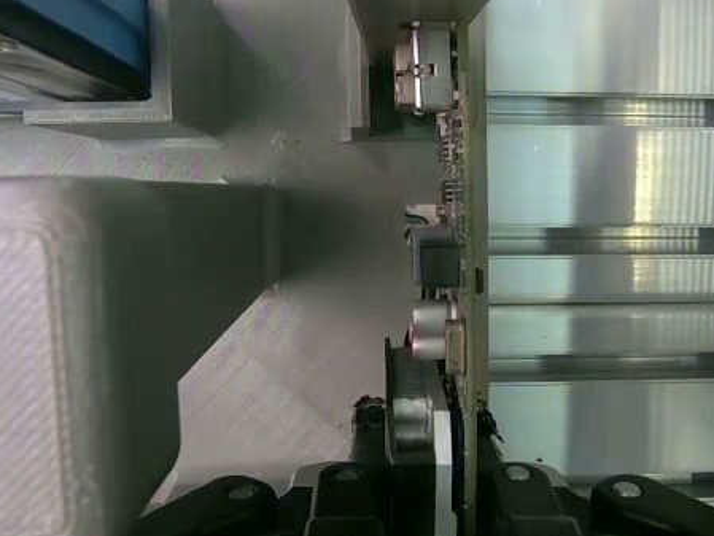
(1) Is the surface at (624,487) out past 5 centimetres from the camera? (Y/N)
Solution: Y
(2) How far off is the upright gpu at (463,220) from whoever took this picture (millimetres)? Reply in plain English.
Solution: In this image, the depth of the upright gpu at (463,220) is roughly 113 millimetres.
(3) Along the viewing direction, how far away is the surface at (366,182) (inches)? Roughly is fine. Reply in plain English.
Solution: The surface at (366,182) sits 7 inches from the camera.
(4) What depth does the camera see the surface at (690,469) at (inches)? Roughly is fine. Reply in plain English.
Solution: From where the picture was taken, the surface at (690,469) is about 8 inches away.
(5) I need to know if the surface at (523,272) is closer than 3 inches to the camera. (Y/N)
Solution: N
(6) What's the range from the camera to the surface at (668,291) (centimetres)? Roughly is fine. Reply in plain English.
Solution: The surface at (668,291) is at a depth of 19 centimetres.
